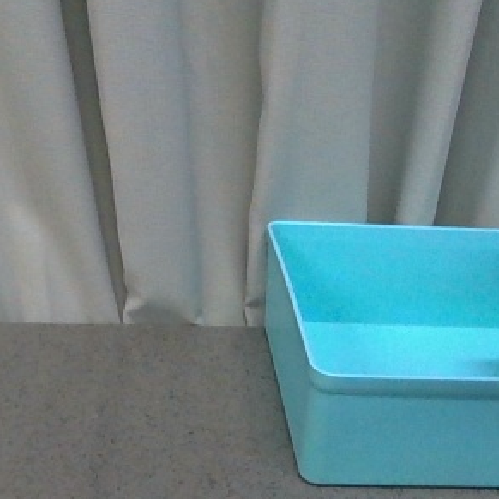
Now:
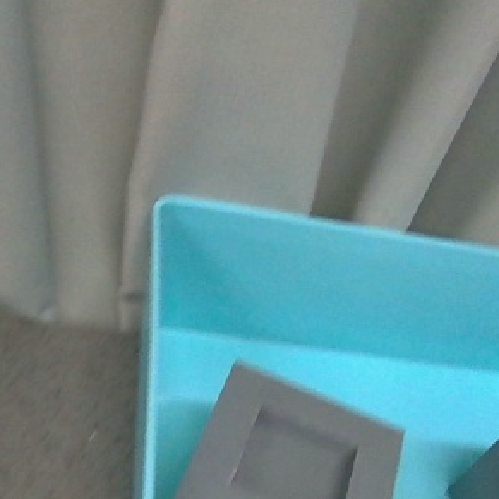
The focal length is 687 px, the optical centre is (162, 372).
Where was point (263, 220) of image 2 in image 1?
[337, 225]
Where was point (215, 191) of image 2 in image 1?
[304, 210]
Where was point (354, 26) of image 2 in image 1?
[373, 97]
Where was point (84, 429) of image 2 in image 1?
[240, 374]
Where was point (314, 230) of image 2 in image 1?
[372, 228]
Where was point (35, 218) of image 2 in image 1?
[193, 244]
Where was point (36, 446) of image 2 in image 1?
[211, 384]
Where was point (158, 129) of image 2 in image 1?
[267, 171]
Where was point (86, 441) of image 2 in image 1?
[243, 380]
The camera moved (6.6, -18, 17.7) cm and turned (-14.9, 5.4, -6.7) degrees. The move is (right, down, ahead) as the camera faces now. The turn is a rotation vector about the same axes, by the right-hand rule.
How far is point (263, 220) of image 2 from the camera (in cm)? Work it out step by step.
Same point in image 1: (337, 225)
Lens distortion: small
With the camera's turn undone = (337, 225) rotated by (14.9, -5.4, 6.7) degrees = (310, 48)
Disparity in y = 48 − 220 = -172 px
Pixels from centre = 48 − 372 = -324 px
Depth = (focal length × move down − pixels from centre × move ahead) ÷ disparity = (687 × (-18) − (-324) × 17.7) ÷ (-172) = (-12366 − (-5734.8)) ÷ (-172) = -6631.2 ÷ (-172) = 38.6 cm
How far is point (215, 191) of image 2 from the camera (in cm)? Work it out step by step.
Same point in image 1: (304, 210)
Lens distortion: small
With the camera's turn undone = (304, 210) rotated by (14.9, -5.4, 6.7) degrees = (278, 26)
Disparity in y = 26 − 191 = -165 px
Pixels from centre = 26 − 372 = -346 px
Depth = (focal length × move down − pixels from centre × move ahead) ÷ disparity = (687 × (-18) − (-346) × 17.7) ÷ (-165) = (-12366 − (-6124.2)) ÷ (-165) = -6241.8 ÷ (-165) = 37.8 cm
